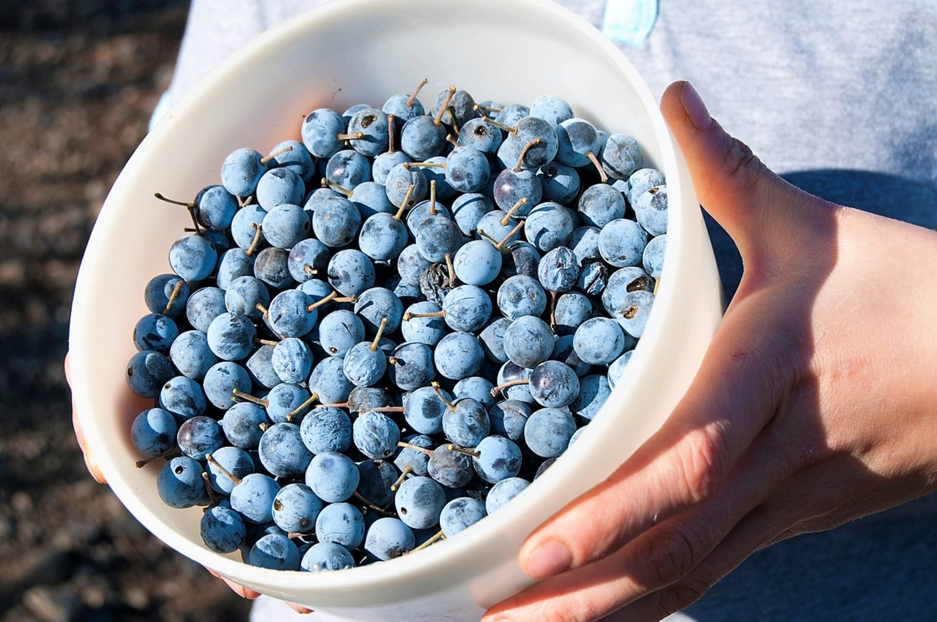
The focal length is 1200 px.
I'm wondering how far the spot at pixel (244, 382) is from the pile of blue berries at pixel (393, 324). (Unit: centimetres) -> 4.4 centimetres
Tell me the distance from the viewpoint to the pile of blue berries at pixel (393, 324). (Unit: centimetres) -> 33.5 centimetres
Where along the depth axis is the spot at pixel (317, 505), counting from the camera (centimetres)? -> 31.2 centimetres
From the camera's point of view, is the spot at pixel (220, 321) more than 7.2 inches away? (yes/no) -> Yes
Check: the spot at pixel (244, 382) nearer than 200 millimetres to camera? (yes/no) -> No
